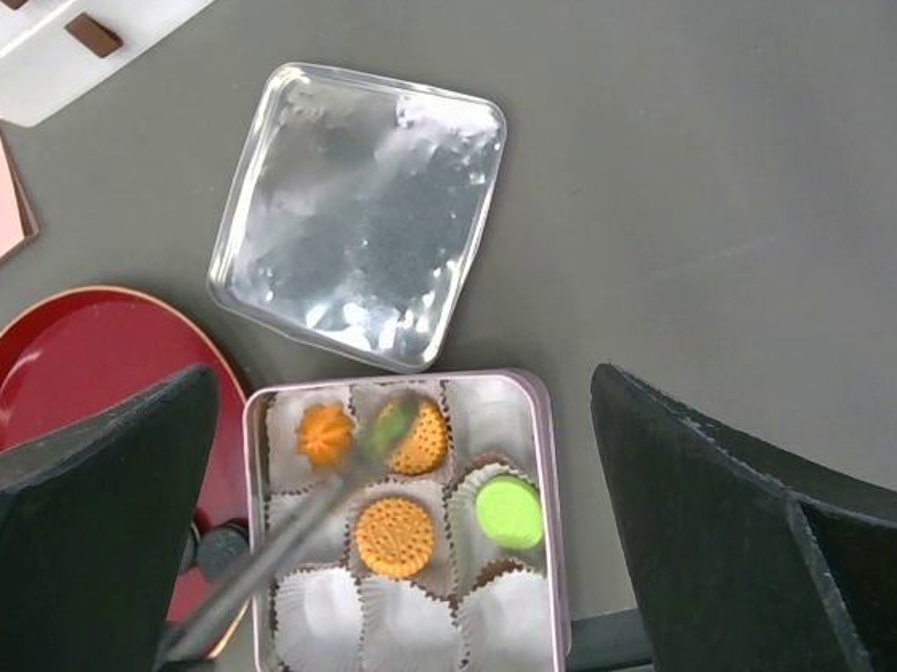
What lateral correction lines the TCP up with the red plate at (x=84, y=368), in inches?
left by 10.4 in

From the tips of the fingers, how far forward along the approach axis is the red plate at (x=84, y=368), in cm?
19.6 cm

